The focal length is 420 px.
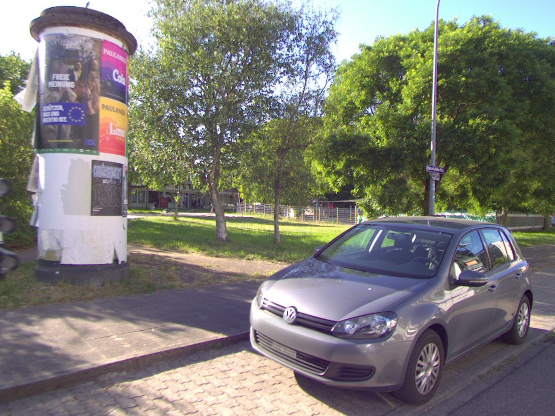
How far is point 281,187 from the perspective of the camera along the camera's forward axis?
14.2m

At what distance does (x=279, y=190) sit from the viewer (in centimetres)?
1428

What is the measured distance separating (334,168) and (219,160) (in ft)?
15.4

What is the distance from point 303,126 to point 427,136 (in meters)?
4.10

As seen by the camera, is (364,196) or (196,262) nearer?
(196,262)

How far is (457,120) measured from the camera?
14.2 meters

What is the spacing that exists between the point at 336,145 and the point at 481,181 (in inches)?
195

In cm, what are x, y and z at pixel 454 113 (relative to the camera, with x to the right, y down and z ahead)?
(624, -321, 1527)

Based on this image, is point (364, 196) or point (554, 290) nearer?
point (554, 290)

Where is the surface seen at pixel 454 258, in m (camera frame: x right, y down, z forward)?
(1.73, 0.48, 4.23)

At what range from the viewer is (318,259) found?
4.64 m

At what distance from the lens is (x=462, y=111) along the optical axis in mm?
14250

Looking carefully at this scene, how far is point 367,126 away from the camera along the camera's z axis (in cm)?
1637

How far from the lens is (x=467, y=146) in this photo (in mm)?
13784

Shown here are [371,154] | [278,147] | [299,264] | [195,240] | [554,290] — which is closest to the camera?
[299,264]

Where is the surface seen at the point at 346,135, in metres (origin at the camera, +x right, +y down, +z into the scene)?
(2.41, -2.46, 14.95)

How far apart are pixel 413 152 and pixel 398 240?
9.20 meters

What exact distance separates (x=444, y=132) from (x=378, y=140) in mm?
2582

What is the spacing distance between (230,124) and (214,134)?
0.62 meters

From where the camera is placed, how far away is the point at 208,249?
35.5ft

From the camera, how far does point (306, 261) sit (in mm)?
4655

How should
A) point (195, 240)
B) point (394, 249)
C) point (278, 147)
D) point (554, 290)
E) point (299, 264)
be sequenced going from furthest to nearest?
point (278, 147) > point (195, 240) > point (554, 290) > point (394, 249) > point (299, 264)

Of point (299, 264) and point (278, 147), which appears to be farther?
point (278, 147)
